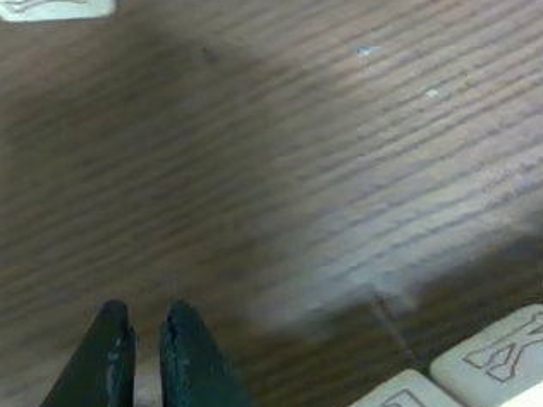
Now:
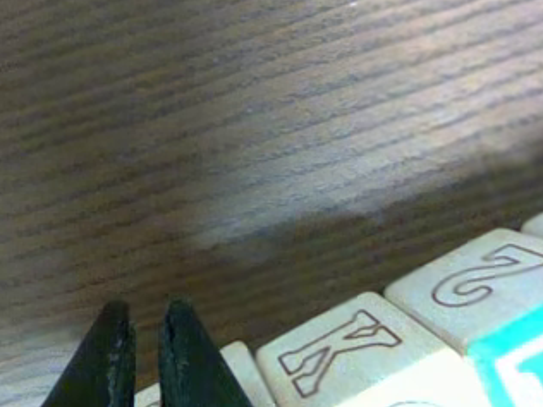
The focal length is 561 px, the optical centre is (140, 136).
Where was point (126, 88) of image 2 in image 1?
[55, 269]
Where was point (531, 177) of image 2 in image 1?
[424, 313]
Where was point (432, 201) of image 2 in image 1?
[333, 344]
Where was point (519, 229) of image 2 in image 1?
[423, 363]
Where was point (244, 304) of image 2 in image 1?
out of view
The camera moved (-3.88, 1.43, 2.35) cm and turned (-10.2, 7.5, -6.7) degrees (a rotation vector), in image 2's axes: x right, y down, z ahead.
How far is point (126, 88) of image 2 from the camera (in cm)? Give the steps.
In image 1: (55, 269)
Lens distortion: small
Without the rotation = (55, 269) rotated by (10.2, -7.5, 6.7) degrees = (-28, 154)
Parallax in x = -28 - 126 = -154 px
Pixels from centre = -28 - 140 = -168 px
Depth = (focal length · move right - pixels from centre · move ahead) / parallax = (561 · (-3.88) - (-168) · 2.35) / (-154) = (-2176.68 - (-394.8)) / (-154) = -1781.88 / (-154) = 11.6 cm
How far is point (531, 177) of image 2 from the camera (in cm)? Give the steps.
In image 1: (424, 313)
Lens distortion: small
Without the rotation = (424, 313) rotated by (10.2, -7.5, 6.7) degrees = (313, 226)
Parallax in x = 313 - 531 = -218 px
Pixels from centre = 313 - 140 = 173 px
Depth = (focal length · move right - pixels from centre · move ahead) / parallax = (561 · (-3.88) - 173 · 2.35) / (-218) = (-2176.68 - 406.55) / (-218) = -2583.23 / (-218) = 11.8 cm
